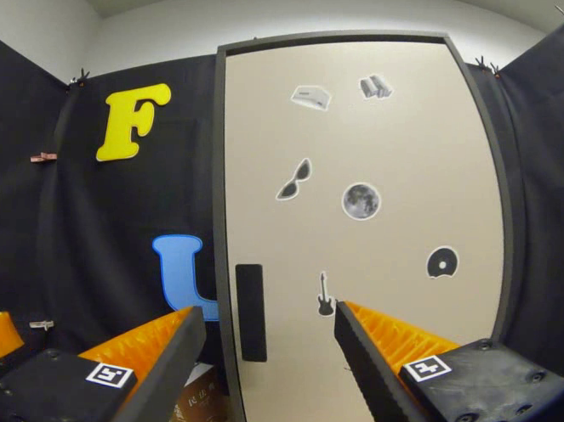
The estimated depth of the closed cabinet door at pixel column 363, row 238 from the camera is 30 centimeters.
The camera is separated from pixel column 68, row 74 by 83 centimeters.
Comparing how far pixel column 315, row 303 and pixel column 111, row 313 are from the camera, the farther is pixel column 111, row 313.
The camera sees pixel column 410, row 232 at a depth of 29 centimeters.
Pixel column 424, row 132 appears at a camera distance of 30 centimeters.
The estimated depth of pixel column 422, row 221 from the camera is 29 centimeters.
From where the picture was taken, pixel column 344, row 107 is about 32 centimeters away.
